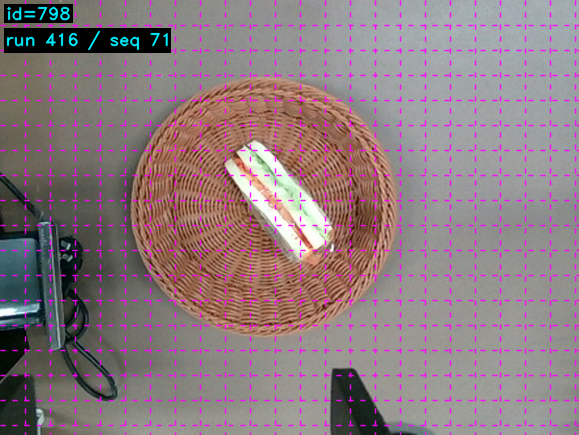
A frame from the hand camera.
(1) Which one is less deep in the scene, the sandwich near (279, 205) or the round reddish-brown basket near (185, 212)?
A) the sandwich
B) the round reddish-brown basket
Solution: A
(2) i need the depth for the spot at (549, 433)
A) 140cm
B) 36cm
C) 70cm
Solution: C
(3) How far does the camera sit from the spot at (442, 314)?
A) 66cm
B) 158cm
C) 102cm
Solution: A
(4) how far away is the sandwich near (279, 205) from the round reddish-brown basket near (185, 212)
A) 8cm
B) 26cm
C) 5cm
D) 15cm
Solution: D
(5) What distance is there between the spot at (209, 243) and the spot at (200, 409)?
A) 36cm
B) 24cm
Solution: B
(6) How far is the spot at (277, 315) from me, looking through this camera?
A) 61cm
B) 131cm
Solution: A
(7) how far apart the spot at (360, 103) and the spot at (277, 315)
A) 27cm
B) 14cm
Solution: A
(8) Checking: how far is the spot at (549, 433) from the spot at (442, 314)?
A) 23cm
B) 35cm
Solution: A
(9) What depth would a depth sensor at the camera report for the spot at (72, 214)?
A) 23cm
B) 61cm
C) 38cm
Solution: B
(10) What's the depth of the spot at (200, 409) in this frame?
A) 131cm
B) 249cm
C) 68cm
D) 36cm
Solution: C
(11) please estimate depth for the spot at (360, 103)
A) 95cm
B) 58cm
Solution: B
